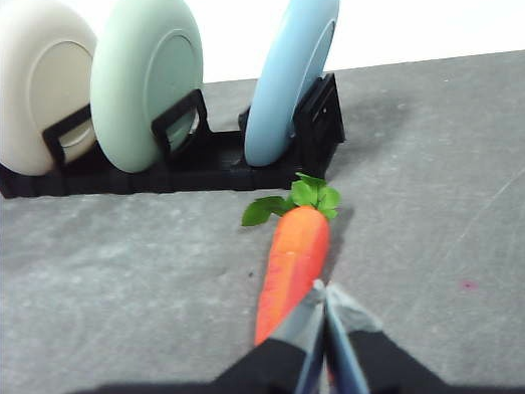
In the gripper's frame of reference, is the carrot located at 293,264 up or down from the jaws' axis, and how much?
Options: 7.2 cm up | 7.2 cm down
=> 7.2 cm down
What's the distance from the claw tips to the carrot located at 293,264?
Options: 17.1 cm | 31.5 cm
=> 17.1 cm
